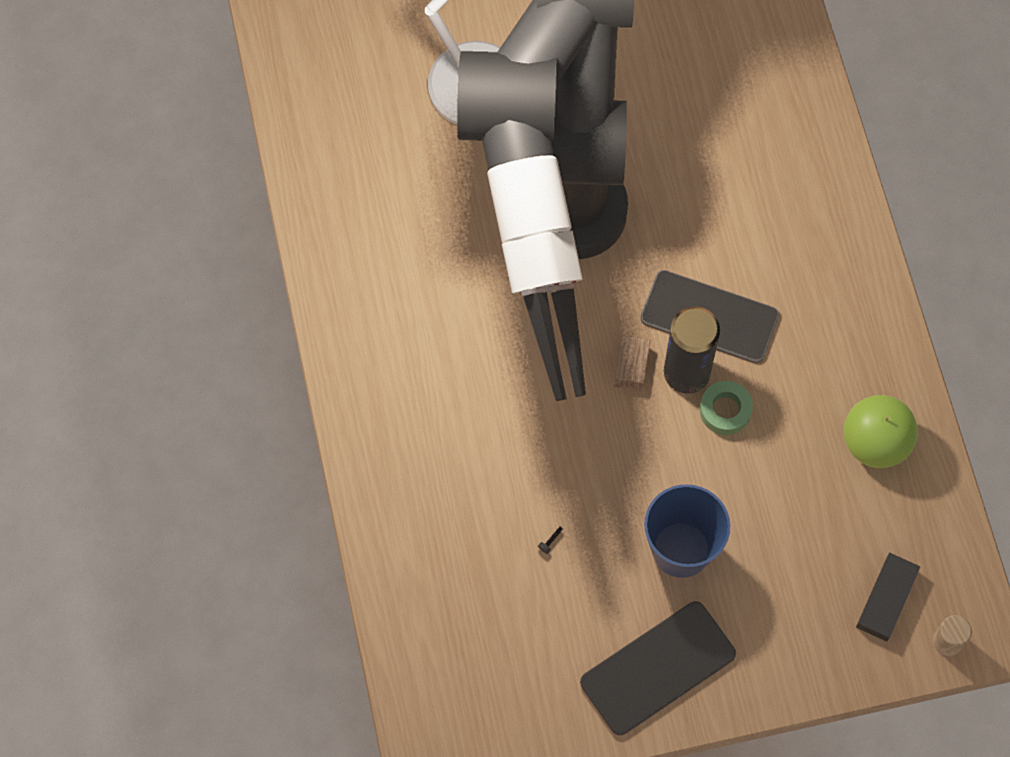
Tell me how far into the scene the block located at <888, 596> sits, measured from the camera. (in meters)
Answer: 2.26 m
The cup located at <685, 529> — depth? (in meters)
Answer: 2.30 m
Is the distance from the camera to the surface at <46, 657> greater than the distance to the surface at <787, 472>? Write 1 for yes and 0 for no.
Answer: 1
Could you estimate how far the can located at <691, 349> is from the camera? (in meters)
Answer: 2.24 m
